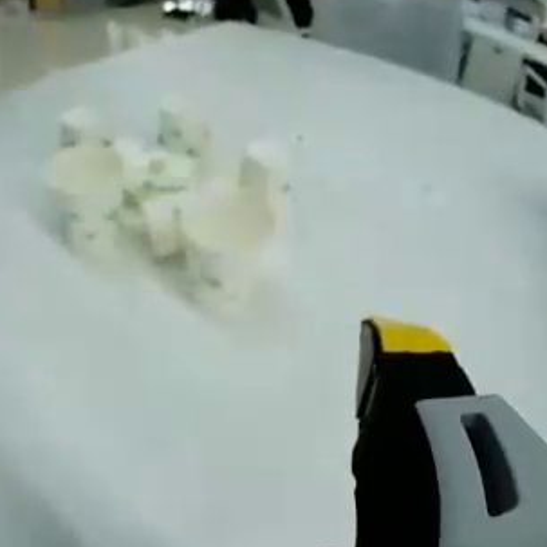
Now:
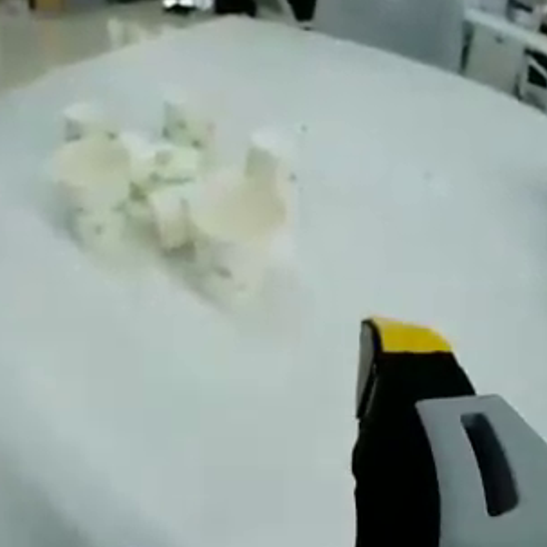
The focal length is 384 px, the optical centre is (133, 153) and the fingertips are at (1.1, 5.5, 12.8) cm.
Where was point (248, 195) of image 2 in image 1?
[240, 205]
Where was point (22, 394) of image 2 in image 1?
[13, 397]
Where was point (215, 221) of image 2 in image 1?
[207, 230]
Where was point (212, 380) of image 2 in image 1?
[201, 387]
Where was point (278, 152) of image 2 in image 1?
[271, 163]
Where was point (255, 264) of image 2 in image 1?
[245, 275]
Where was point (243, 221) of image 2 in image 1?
[234, 231]
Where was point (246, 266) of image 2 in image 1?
[236, 276]
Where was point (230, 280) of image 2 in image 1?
[220, 290]
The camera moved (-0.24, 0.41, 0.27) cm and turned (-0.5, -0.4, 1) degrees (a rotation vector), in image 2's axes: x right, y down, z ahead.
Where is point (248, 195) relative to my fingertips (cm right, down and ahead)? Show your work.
Same point in image 1: (240, 205)
Lens distortion: small
Corrected for the turn = (240, 205) rotated by (0.5, 0.4, -1) degrees = (244, 200)
Disparity in y = 200 − 195 = 5 px, too small to triangulate
Estimated depth ≈ 28.3 cm
Right of the camera ≈ 8.8 cm
Down from the camera ≈ 3.2 cm
From the fingertips = (right, down, depth) − fingertips = (8.8, 3.2, 28.3) − (1.1, 5.5, 12.8) = (7.7, -2.3, 15.5) cm
Would the fingertips close on that exact spot? no
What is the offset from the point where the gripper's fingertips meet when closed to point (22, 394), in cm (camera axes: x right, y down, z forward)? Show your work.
Same point in image 1: (13, 397)
Lens distortion: too large to triangulate
Estimated depth ≈ 22.3 cm
Right of the camera ≈ -7.8 cm
Down from the camera ≈ 16.9 cm
From the fingertips = (right, down, depth) − fingertips = (-7.8, 16.9, 22.3) − (1.1, 5.5, 12.8) = (-8.9, 11.4, 9.5) cm
Would the fingertips close on that exact spot? no
